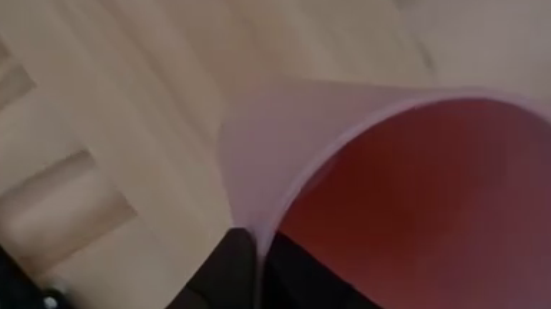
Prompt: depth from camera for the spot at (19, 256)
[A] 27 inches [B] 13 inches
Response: B

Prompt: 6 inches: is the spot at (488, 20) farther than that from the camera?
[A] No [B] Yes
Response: B

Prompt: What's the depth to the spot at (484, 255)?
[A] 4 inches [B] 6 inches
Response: B

